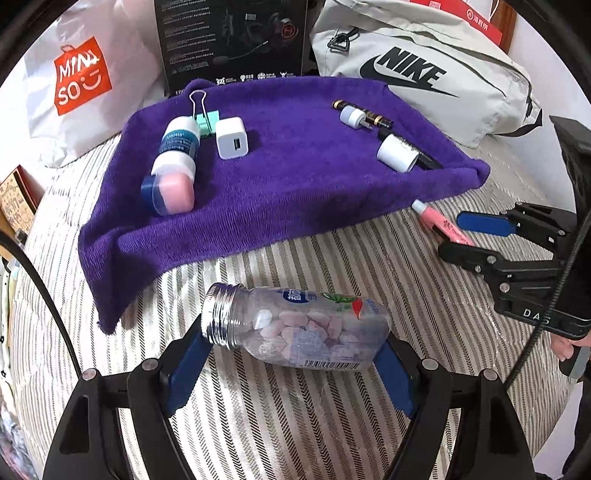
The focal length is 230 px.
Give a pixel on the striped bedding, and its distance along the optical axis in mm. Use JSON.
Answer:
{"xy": [330, 428], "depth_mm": 94}

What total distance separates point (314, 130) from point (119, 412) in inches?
11.80

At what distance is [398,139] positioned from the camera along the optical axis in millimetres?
184

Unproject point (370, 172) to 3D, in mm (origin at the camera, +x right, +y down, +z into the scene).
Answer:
(68, -62, 197)

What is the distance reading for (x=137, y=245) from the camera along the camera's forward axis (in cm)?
11.2

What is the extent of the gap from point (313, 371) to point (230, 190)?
0.465ft

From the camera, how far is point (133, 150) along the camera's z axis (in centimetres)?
17.8

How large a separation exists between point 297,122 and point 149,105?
0.23 metres

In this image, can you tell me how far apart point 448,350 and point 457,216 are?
0.12 metres

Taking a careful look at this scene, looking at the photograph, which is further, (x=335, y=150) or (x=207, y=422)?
(x=335, y=150)

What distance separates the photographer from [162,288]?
0.441 feet

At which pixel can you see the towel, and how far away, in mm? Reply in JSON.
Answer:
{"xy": [293, 174], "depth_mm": 188}

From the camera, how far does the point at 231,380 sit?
108 mm

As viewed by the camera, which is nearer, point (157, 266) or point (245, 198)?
point (157, 266)

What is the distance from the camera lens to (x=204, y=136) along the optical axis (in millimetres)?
215

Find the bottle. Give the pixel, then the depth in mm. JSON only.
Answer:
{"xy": [301, 330], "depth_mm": 87}

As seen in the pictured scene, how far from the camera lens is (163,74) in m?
0.24

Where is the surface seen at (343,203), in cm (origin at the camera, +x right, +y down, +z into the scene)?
(3.0, -2.3, 14.4)

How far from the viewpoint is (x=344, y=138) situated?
0.23 m

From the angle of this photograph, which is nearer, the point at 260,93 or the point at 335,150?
the point at 335,150
